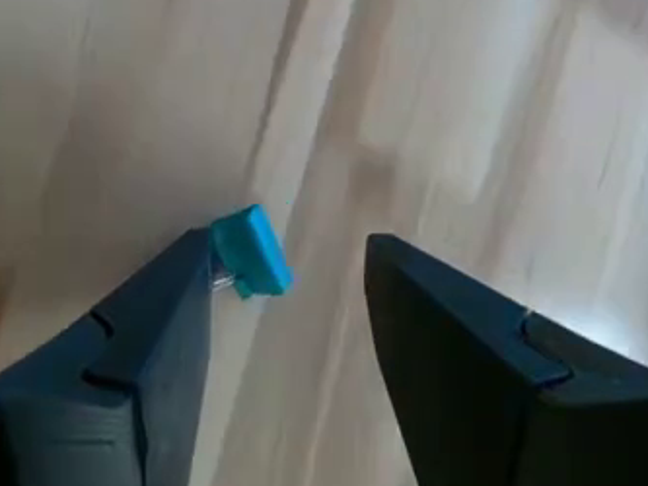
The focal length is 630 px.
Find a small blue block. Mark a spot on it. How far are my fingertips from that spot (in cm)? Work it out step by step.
Where the fingertips would meet: at (297, 257), depth ≈ 10.9 cm
Small blue block: at (250, 253), depth ≈ 10.8 cm
Ahead = object depth - fingertip depth = 10.8 - 10.9 = -0.1 cm
Right of the fingertips ≈ -0.8 cm
Down from the fingertips ≈ -0.1 cm
Distance = √(ahead² + right² + down²) = √((-0.1)² + (-0.8)² + (-0.1)²) = 0.8 cm
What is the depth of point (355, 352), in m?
0.124
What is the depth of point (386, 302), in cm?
9.4
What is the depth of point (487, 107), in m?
0.135
